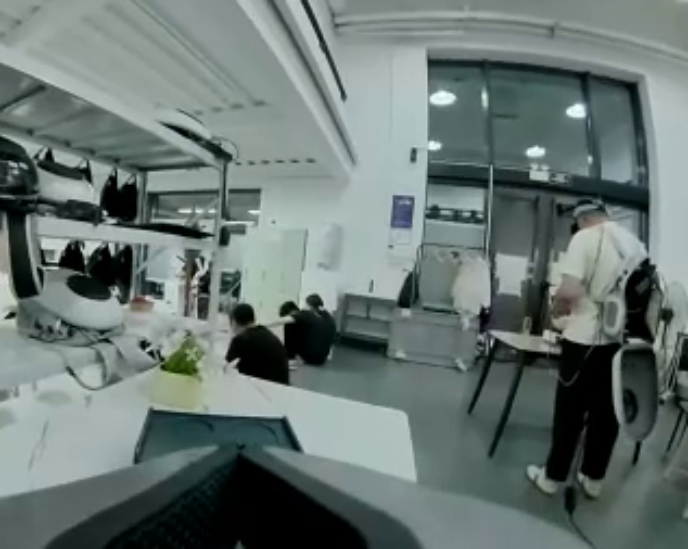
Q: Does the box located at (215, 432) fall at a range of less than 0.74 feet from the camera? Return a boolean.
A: False
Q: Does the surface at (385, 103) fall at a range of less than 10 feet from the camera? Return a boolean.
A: False
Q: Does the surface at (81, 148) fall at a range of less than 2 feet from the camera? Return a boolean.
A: False
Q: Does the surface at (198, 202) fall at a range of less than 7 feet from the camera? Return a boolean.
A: False
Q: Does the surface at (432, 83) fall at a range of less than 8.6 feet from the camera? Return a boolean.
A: False
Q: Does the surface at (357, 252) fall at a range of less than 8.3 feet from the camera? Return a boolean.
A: False
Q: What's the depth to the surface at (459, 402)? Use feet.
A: About 10.1 feet.
